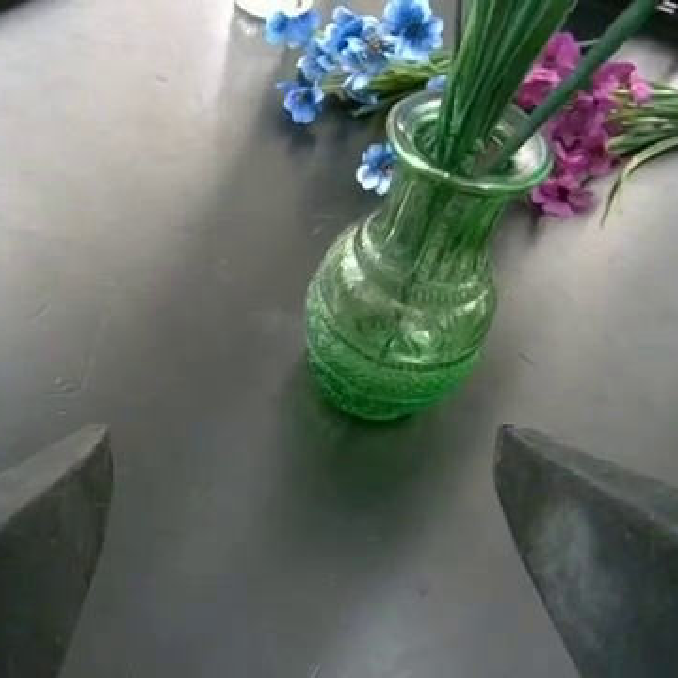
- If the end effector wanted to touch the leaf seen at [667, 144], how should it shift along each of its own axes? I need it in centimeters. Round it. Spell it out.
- twenty-eight centimetres right / four centimetres up / thirty-four centimetres forward
